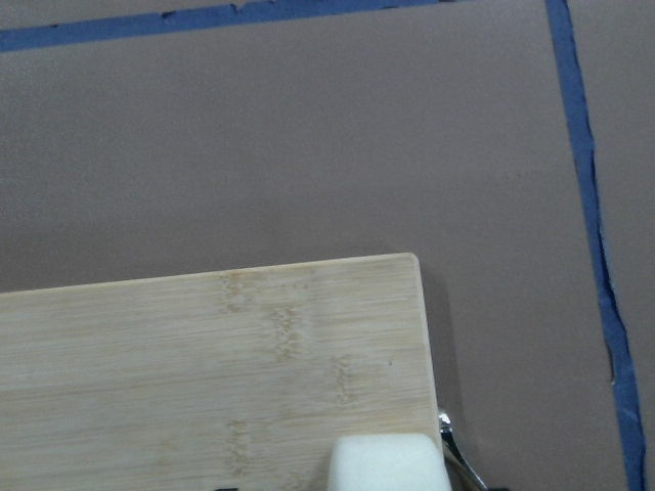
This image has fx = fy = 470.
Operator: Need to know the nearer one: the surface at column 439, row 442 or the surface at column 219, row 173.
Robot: The surface at column 439, row 442.
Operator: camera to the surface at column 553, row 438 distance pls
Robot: 19.3 centimetres.
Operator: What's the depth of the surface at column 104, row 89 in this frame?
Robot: 20.7 centimetres.
